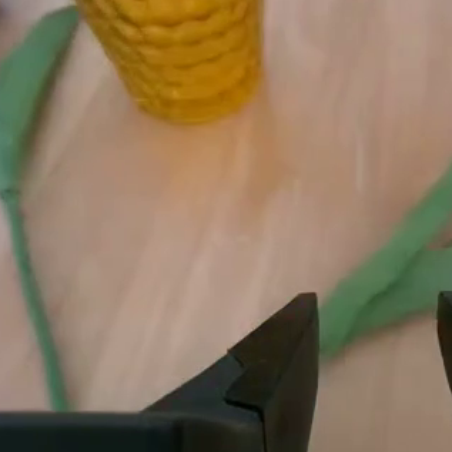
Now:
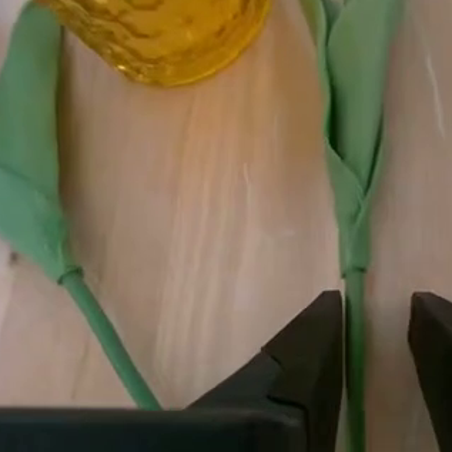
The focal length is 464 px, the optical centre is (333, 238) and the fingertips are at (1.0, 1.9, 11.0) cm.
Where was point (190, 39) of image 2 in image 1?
[199, 93]
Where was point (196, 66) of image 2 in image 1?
[197, 111]
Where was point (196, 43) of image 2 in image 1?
[202, 97]
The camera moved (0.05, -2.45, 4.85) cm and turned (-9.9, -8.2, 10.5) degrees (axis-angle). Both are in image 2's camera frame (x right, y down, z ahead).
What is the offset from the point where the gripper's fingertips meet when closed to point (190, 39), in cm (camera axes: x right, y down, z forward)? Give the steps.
In image 1: (199, 93)
Lens distortion: small
Without the rotation = (199, 93) rotated by (9.9, 8.2, -10.5) degrees = (230, 29)
Disparity in x = 230 - 190 = 40 px
Pixels from centre = 230 - 333 = -103 px
Depth = (focal length × move right - pixels from centre × move ahead) / disparity = (464 × 0.05 - (-103) × 4.85) / 40 = (23.2 - (-499.55)) / 40 = 522.75 / 40 = 13.1 cm
Right of the camera = (x - centre x) × depth / focal length = (190 - 333) × 13.1 / 464 = -4.0 cm
Down from the camera = (y - centre y) × depth / focal length = (39 - 238) × 13.1 / 464 = -5.6 cm
From the fingertips = (right, down, depth) - fingertips = (-4.0, -5.6, 13.1) - (1.0, 1.9, 11.0) = (-5.0, -7.5, 2.1) cm
Would closing now pinch that exact spot? no
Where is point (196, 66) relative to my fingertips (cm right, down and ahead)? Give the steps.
In image 1: (197, 111)
Lens distortion: small
Without the rotation = (197, 111) rotated by (9.9, 8.2, -10.5) degrees = (232, 49)
Disparity in x = 232 - 196 = 36 px
Pixels from centre = 232 - 333 = -101 px
Depth = (focal length × move right - pixels from centre × move ahead) / disparity = (464 × 0.05 - (-101) × 4.85) / 36 = (23.2 - (-489.85)) / 36 = 513.05 / 36 = 14.3 cm
Right of the camera = (x - centre x) × depth / focal length = (196 - 333) × 14.3 / 464 = -4.2 cm
Down from the camera = (y - centre y) × depth / focal length = (66 - 238) × 14.3 / 464 = -5.3 cm
From the fingertips = (right, down, depth) - fingertips = (-4.2, -5.3, 14.3) - (1.0, 1.9, 11.0) = (-5.2, -7.2, 3.3) cm
Would closing now pinch that exact spot? no
